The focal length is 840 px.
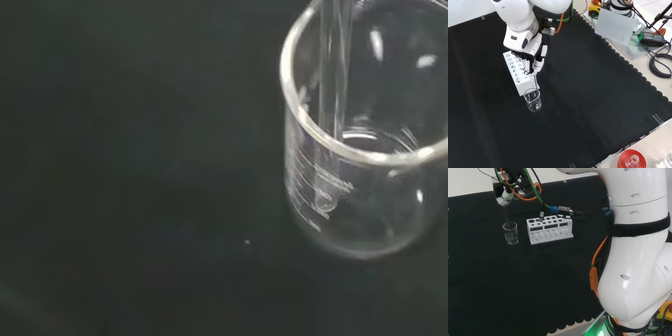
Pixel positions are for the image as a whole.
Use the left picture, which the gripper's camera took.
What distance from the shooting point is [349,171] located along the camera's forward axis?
27.1cm

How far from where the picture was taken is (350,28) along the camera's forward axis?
304mm

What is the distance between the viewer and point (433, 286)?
0.342m

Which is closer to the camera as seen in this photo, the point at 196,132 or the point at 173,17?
the point at 196,132

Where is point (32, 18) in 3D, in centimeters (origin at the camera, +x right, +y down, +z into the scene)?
(-9.2, -7.2, 40.6)

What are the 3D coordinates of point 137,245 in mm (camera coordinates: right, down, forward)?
(-36, 32, 354)

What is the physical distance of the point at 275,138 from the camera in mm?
373

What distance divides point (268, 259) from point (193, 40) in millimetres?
114

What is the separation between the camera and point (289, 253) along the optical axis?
1.148ft

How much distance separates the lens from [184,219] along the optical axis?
35.8cm

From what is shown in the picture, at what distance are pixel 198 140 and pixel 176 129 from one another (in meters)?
0.012

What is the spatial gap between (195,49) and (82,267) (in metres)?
0.115

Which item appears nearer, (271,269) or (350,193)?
(350,193)

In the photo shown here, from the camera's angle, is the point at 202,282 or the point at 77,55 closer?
the point at 202,282

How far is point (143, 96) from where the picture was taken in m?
0.385

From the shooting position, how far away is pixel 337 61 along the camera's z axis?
31.7 centimetres

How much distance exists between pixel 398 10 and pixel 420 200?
0.069 meters
